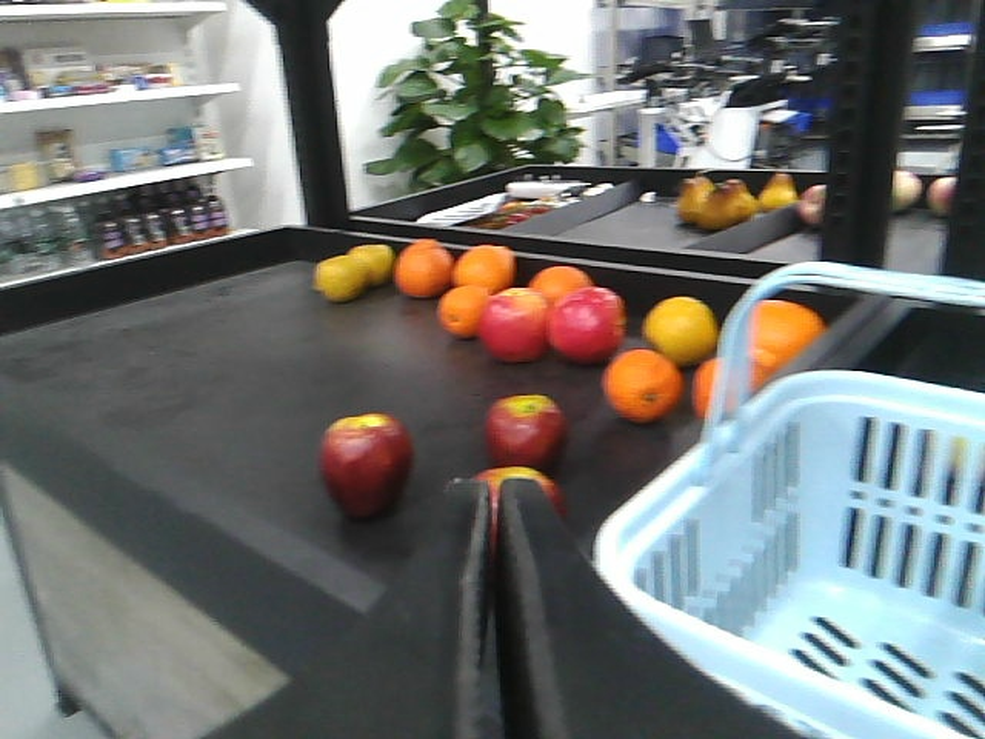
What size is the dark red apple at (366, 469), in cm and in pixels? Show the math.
Real span ≈ 8.2 cm
Edge pixels: (366, 414), (366, 516)
Apparent span = 516 - 414 = 102 px
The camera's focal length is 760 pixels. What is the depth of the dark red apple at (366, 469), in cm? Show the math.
Depth = focal length · real span / apparent span = 760 · 8.2 / 102 = 61.1 cm
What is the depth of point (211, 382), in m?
0.956
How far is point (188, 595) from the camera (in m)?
0.582
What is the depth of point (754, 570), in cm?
45.3
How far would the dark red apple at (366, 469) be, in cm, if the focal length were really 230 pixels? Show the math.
Depth = focal length · real span / apparent span = 230 · 8.2 / 102 = 18.5 cm
